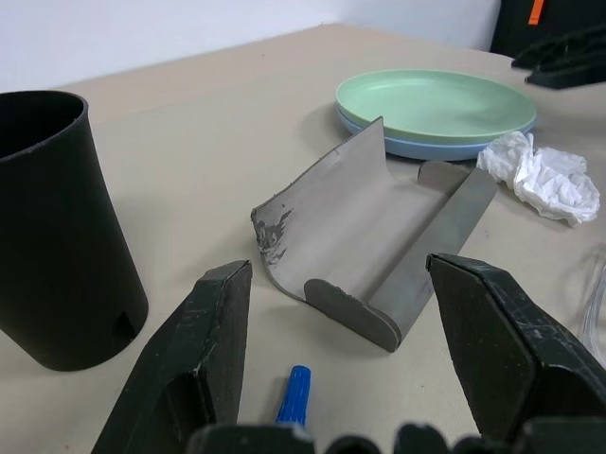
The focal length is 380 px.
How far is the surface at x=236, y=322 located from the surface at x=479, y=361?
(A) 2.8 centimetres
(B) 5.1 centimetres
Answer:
B
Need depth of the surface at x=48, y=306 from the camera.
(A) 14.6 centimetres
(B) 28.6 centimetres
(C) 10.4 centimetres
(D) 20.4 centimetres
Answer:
A
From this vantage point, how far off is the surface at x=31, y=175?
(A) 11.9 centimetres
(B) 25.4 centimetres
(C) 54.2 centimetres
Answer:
A
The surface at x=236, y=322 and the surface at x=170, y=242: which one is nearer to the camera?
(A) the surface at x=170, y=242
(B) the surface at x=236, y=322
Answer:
B
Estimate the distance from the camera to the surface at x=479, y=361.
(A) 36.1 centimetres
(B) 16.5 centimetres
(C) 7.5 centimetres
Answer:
C
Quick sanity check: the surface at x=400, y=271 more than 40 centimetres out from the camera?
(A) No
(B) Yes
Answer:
A
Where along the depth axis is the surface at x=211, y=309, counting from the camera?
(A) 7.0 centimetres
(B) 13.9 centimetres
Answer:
A
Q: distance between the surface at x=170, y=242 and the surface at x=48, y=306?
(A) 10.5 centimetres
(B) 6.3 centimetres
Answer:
A
